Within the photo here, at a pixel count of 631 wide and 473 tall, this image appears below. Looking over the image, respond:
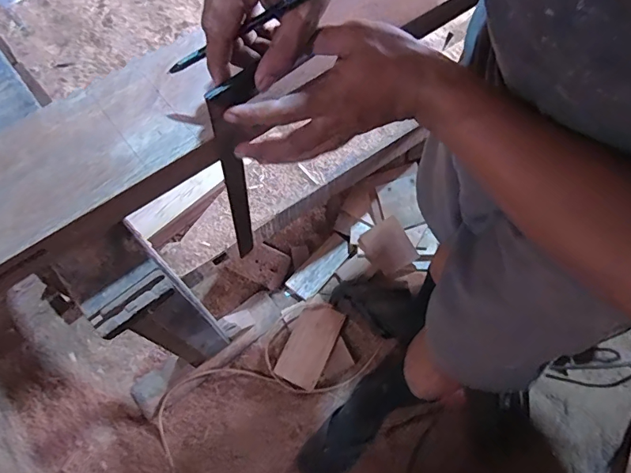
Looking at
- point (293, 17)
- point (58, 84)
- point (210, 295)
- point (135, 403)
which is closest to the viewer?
point (293, 17)

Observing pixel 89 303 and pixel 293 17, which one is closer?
pixel 293 17

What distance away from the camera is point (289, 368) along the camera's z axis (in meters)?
1.070

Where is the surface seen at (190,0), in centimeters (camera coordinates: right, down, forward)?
(-46.8, -88.8, 166.6)

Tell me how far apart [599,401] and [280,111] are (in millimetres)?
1043

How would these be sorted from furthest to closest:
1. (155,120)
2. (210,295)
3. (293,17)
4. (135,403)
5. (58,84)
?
1. (58,84)
2. (210,295)
3. (135,403)
4. (155,120)
5. (293,17)

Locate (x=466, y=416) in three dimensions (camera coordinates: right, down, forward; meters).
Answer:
(0.340, 0.406, 1.000)

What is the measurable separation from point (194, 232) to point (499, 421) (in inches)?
30.07

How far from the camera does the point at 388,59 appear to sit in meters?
0.338

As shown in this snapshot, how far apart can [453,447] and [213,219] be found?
2.363 ft

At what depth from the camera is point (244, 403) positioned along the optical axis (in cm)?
104.3

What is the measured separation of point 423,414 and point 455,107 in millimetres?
884

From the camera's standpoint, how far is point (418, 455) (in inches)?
39.29

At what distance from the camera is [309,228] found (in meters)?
1.233

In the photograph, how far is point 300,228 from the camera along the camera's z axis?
1.228m

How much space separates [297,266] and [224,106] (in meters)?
0.867

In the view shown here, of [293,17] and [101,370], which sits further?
[101,370]

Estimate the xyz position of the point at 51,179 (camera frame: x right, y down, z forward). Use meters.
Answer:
(-0.219, -0.048, 0.368)

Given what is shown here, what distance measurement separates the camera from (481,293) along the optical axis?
1.778 ft

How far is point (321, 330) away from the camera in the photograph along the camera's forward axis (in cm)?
111.5

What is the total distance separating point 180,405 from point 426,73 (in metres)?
0.947

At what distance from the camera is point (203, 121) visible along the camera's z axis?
15.55 inches

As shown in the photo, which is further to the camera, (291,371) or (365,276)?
(365,276)
